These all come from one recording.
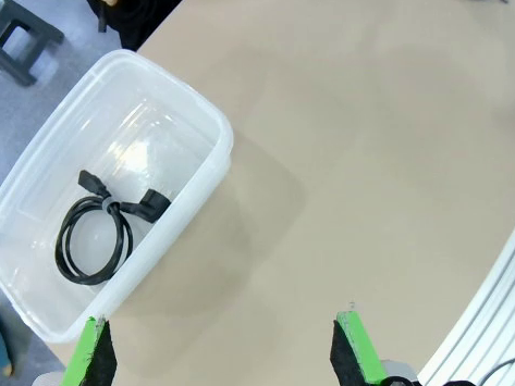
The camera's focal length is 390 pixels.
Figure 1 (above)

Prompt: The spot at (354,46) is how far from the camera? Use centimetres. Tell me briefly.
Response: About 53.2 centimeters from the camera.

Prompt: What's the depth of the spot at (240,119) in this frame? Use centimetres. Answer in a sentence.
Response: It's roughly 53.1 centimeters from the lens.

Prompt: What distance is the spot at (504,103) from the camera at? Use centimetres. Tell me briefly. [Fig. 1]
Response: Approximately 48.6 centimeters.

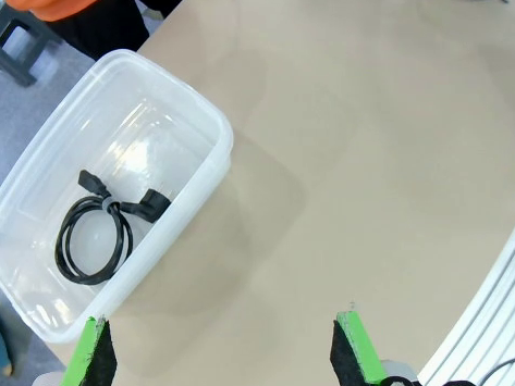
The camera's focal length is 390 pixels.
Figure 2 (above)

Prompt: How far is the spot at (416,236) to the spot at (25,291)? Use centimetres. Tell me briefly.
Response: Looks like 50.0 centimeters.

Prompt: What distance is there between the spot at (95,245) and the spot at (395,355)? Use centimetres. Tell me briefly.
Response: Approximately 42.2 centimeters.

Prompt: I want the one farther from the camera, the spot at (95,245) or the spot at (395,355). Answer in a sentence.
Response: The spot at (95,245) is more distant.

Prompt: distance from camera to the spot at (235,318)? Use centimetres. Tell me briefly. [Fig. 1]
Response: Roughly 47.6 centimeters from the viewpoint.

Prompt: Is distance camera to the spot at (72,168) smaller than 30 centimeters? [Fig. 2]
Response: Nope.

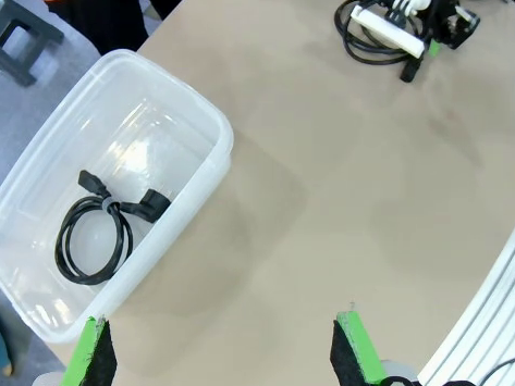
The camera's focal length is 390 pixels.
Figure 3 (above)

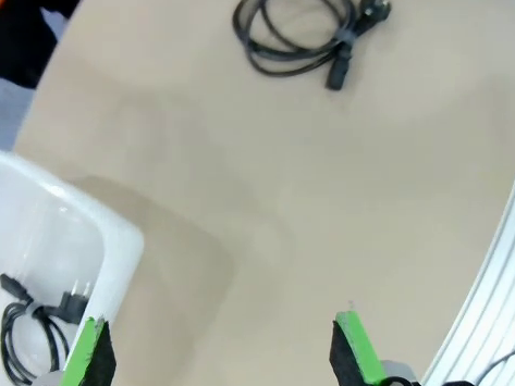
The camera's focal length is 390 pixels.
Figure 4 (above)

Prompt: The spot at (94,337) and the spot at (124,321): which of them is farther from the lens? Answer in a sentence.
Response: The spot at (124,321) is deeper.

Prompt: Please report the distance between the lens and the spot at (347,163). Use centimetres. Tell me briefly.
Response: Somewhere near 41.4 centimeters.

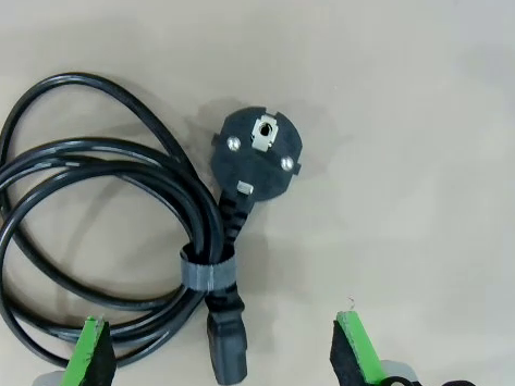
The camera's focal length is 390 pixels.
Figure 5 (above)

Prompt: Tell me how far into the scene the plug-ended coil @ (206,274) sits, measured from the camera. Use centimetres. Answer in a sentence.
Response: The depth is 15.9 centimeters.

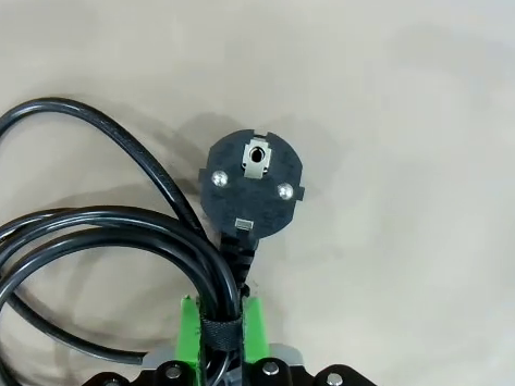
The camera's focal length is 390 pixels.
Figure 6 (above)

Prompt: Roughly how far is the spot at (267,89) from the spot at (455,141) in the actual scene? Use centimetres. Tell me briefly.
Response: ~9.5 centimeters

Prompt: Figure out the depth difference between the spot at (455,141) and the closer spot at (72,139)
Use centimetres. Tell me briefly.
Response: Around 2.9 centimeters deeper.

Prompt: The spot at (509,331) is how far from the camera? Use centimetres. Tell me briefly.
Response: Estimated at 21.1 centimeters.

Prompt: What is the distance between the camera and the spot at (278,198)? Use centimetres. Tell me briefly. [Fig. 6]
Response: Maybe 13.1 centimeters.

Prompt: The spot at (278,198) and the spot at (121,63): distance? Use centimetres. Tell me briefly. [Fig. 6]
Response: Just about 8.1 centimeters.

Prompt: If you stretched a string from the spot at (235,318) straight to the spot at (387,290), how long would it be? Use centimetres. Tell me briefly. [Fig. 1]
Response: Roughly 19.3 centimeters in a straight line.

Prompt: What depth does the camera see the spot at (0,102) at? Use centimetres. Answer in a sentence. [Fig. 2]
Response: The spot at (0,102) sits about 169.6 centimeters away.

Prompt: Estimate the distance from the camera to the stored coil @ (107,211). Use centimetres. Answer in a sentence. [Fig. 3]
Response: It's 48.0 centimeters away.

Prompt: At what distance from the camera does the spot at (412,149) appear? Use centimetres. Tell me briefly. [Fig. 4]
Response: Depth: 40.5 centimeters.

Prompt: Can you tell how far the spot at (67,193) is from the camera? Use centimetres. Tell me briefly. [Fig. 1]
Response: 52.2 centimeters, roughly.

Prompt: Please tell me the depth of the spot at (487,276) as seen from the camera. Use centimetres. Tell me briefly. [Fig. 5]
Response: Around 19.7 centimeters.

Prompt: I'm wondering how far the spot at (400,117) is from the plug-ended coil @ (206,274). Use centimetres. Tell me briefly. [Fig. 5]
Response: Somewhere around 11.6 centimeters.

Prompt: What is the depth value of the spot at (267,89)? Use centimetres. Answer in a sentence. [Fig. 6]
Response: It's 15.6 centimeters away.

